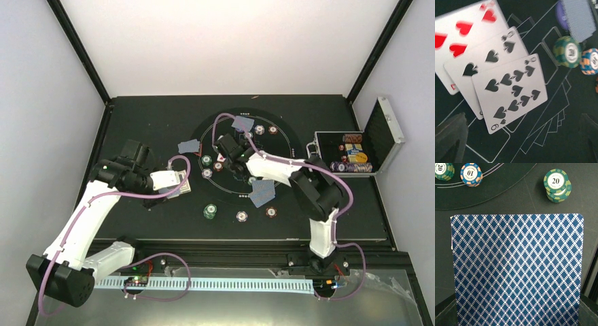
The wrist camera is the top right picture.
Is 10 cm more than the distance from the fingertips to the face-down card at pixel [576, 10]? No
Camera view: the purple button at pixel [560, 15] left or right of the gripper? Right
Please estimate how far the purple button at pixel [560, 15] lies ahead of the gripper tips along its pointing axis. About 0.154 m
